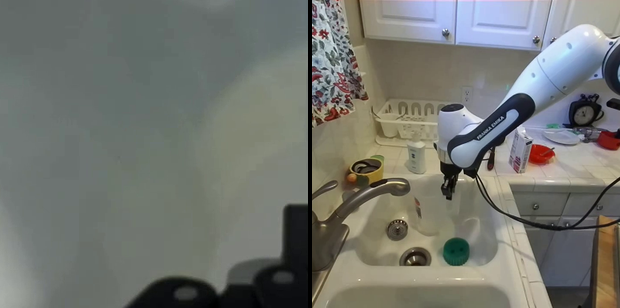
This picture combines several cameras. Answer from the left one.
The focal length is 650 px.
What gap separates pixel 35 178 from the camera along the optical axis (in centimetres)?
20.8

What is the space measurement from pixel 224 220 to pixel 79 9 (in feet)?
0.49

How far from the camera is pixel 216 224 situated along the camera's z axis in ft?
1.20

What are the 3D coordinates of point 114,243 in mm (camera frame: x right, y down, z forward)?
(-14, 34, 250)

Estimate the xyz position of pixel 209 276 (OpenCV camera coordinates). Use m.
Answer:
(0.030, 0.067, 0.355)

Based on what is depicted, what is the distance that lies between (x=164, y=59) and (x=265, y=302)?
0.24 metres

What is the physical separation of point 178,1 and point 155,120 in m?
0.06

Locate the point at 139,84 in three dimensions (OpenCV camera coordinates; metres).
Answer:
(-0.006, -0.034, 0.328)

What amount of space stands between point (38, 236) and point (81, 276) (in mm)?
26

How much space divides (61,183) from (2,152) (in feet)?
0.11

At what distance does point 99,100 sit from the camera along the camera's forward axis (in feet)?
0.91

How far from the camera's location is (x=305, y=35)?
33.6cm

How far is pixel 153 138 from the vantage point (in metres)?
0.33

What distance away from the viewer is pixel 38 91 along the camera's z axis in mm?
225

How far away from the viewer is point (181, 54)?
34.6 centimetres

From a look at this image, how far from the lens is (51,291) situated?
196mm

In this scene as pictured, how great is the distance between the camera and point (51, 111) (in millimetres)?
231

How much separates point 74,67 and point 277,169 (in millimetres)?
148
